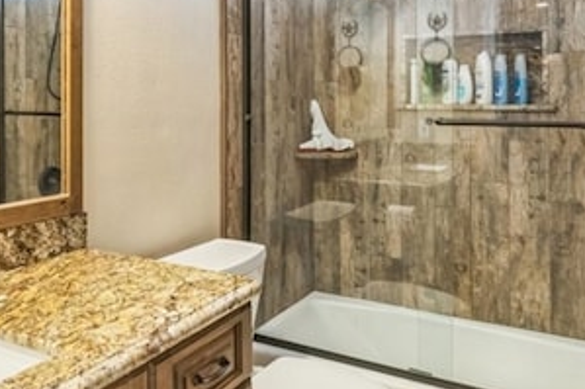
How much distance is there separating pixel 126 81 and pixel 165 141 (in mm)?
296

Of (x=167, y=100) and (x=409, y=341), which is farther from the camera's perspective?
(x=409, y=341)

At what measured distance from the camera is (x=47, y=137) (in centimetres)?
151

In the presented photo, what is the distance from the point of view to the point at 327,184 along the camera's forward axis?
3.02 metres

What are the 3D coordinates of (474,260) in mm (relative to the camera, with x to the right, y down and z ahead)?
(842, 295, 2942)

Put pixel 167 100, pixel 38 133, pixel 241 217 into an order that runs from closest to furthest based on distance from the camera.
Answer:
pixel 38 133, pixel 167 100, pixel 241 217

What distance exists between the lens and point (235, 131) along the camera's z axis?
243 cm

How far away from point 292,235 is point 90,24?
1570 millimetres

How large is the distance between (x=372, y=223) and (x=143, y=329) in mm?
2077

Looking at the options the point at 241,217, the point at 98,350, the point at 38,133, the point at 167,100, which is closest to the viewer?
the point at 98,350

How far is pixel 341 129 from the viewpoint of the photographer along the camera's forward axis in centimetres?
297

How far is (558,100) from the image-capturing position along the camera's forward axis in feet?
8.99

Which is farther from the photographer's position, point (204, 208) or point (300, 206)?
point (300, 206)

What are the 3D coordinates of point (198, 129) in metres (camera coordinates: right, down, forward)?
(-0.36, -0.25, 2.18)

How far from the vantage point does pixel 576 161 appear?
2.76 meters

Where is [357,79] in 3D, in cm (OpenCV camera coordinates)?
(32, -59, 294)

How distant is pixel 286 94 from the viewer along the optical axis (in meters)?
2.77

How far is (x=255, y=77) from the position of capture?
8.33 feet

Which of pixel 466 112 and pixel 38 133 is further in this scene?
pixel 466 112

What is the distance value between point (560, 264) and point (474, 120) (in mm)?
743

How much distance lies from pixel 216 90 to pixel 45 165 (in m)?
0.91

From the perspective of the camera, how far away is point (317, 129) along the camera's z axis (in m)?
2.93

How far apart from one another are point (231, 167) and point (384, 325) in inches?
40.1
